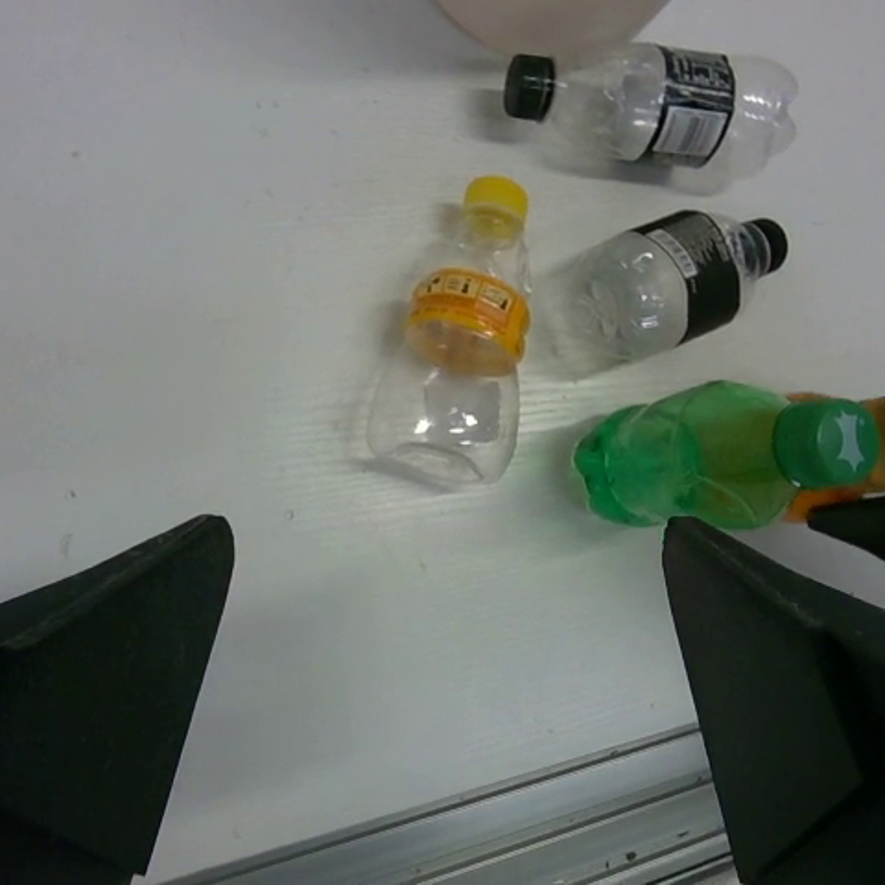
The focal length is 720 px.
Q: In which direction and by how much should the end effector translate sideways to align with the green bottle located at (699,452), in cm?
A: Should be 9.5 centimeters to the right.
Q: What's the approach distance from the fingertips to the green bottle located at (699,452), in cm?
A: The green bottle located at (699,452) is 9.7 centimeters ahead.
